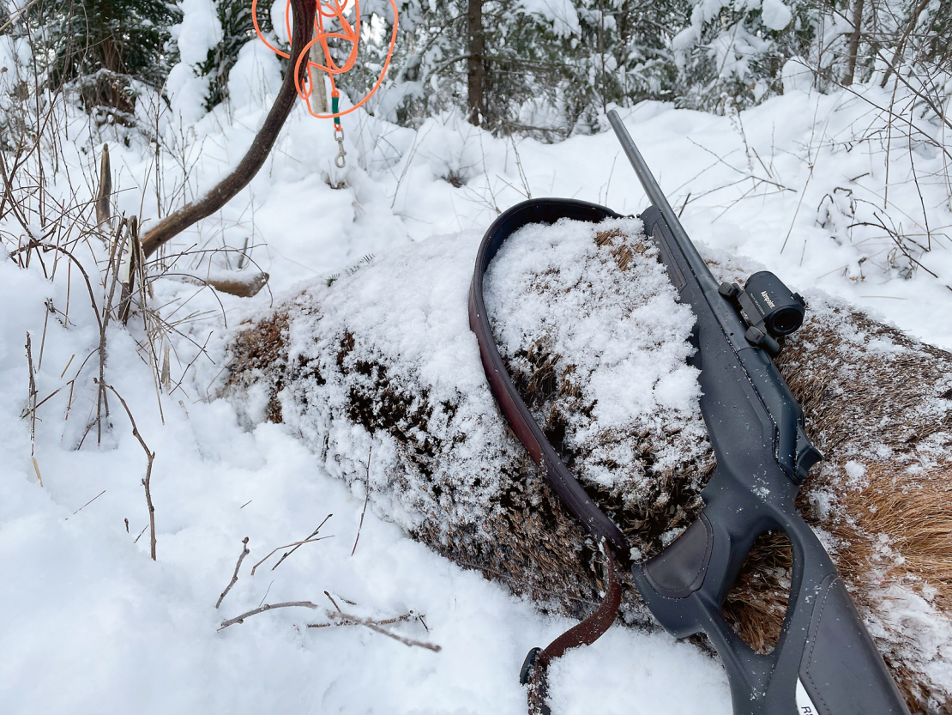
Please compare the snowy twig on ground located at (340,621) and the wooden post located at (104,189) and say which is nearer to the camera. The snowy twig on ground is nearer the lens.
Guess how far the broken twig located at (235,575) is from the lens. Approximately 74.5 centimeters.
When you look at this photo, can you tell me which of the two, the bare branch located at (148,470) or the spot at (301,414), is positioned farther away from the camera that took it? The spot at (301,414) is more distant.
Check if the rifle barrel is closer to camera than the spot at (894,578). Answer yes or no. No
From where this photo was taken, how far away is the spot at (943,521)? Its depth is about 69.5 centimeters.
